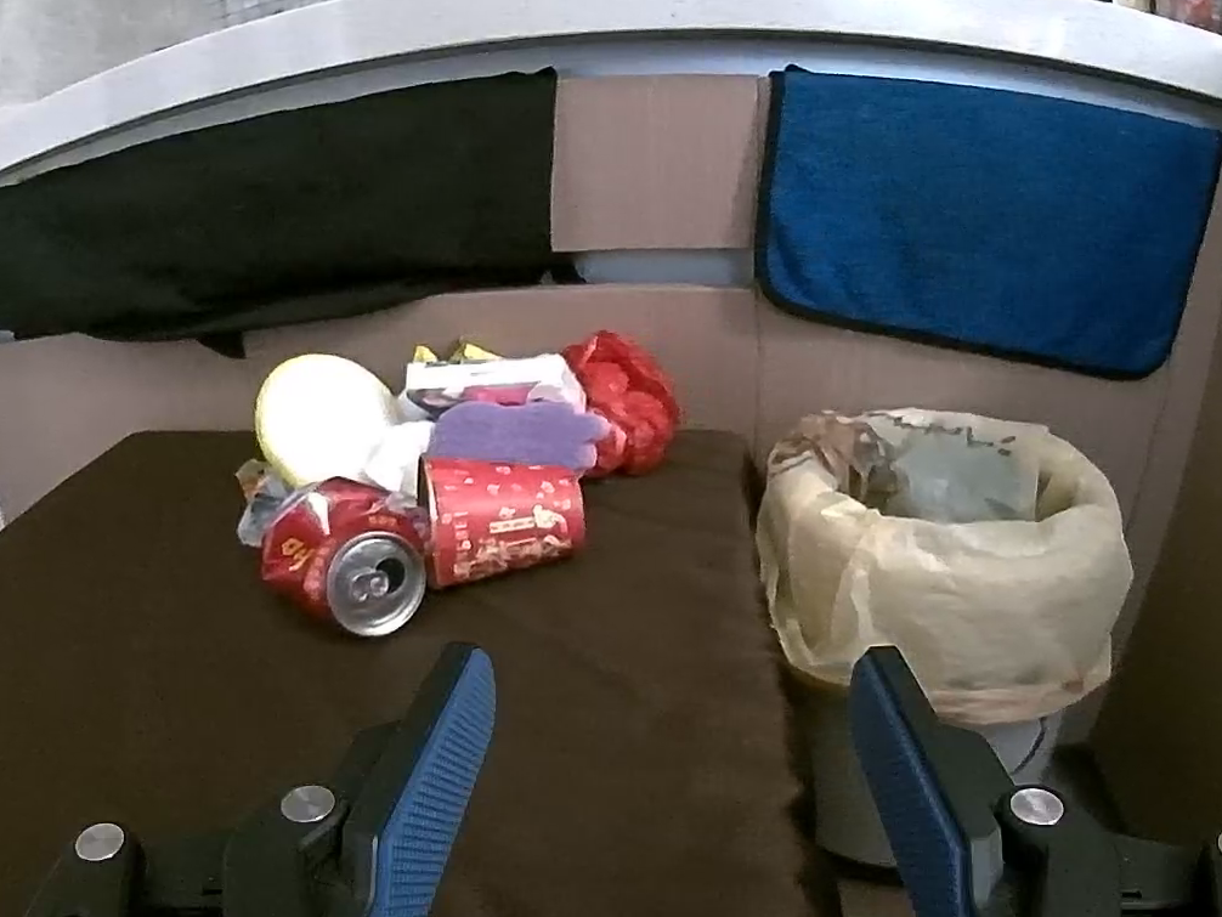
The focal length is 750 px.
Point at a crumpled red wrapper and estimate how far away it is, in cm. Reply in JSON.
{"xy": [631, 398], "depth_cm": 50.3}
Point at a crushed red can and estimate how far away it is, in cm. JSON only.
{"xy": [345, 564], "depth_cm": 32.1}
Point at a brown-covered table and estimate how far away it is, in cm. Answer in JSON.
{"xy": [181, 734], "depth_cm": 27.1}
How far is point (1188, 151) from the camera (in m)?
0.44
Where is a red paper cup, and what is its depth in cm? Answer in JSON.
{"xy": [503, 520], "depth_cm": 37.1}
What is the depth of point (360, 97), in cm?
47.0
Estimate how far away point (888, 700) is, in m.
0.10
